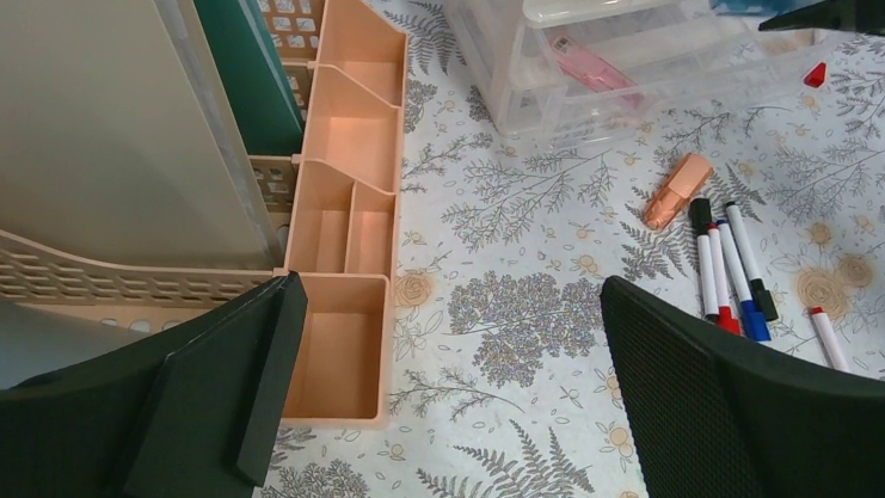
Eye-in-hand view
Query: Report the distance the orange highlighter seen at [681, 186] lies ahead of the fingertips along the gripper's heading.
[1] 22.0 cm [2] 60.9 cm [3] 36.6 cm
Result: 1
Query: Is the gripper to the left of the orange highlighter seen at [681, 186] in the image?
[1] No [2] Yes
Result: 2
